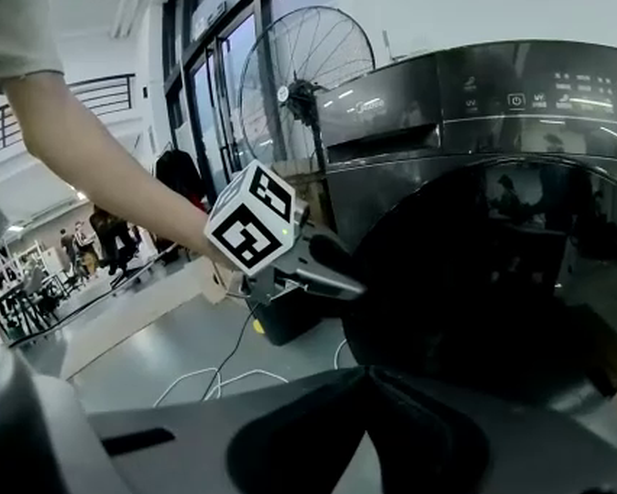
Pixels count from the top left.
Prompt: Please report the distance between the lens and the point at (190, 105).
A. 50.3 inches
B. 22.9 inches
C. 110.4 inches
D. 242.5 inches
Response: C

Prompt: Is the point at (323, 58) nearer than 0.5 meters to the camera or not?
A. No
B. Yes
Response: A

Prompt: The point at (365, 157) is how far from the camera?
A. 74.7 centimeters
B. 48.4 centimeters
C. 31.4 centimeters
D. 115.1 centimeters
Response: C

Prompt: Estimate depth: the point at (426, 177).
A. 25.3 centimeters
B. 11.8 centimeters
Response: A

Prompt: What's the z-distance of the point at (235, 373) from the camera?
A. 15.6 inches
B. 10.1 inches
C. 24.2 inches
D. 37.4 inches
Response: D

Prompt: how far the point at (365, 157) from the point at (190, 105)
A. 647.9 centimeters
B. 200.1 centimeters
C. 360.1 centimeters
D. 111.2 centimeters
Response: C

